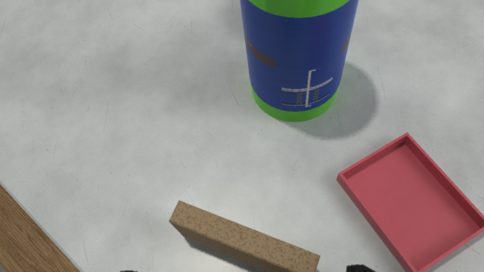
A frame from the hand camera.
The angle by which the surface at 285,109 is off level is 89°.
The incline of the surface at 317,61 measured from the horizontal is 90°.
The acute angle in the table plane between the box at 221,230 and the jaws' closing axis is 24°.
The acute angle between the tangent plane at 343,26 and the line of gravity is 0°.
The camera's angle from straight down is 28°.
